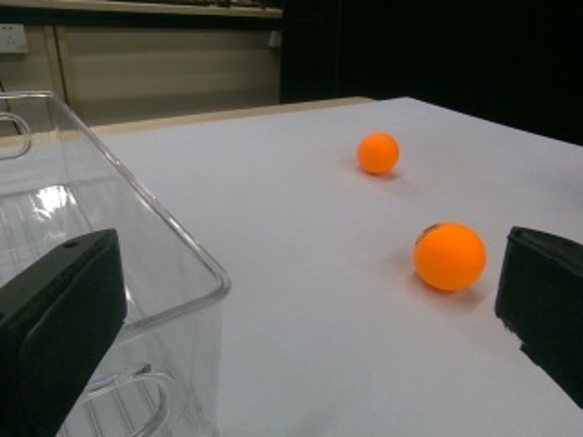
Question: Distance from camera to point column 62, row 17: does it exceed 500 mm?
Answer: Yes

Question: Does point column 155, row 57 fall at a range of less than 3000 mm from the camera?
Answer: Yes

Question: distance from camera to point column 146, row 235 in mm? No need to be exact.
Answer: 161 mm

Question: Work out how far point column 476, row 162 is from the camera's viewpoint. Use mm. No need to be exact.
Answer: 454 mm

